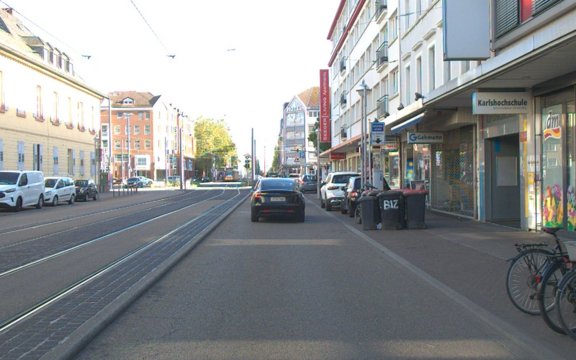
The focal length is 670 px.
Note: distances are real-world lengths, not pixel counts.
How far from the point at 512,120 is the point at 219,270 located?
10.5 meters

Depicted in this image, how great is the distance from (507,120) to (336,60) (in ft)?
162

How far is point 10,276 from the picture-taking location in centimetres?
994

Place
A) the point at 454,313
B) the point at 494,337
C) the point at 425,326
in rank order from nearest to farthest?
the point at 494,337 → the point at 425,326 → the point at 454,313

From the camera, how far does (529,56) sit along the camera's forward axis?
1251cm

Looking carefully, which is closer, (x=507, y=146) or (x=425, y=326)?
(x=425, y=326)

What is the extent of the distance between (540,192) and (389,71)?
70.8ft

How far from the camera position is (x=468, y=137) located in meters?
22.0

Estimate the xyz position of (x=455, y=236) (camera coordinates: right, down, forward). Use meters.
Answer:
(4.02, 1.29, 16.00)

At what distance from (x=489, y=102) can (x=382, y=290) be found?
8.78m

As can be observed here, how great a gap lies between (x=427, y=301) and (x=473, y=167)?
13.9 metres

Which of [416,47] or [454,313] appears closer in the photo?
[454,313]

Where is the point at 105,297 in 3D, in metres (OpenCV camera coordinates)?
(-2.18, 1.33, 7.98)

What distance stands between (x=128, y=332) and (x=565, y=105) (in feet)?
38.6

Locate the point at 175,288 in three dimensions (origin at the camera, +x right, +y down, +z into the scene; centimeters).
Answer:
(-153, 140, 908)

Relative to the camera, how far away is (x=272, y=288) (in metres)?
9.13

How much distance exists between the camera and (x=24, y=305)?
302 inches

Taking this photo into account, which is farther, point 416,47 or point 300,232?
point 416,47

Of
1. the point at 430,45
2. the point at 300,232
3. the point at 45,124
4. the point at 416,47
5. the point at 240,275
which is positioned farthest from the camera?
the point at 45,124

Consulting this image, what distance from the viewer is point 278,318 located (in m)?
7.26

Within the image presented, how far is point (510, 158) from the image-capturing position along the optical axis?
66.5 ft

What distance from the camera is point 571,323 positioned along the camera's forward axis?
6.14 metres

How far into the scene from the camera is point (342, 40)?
5932 cm
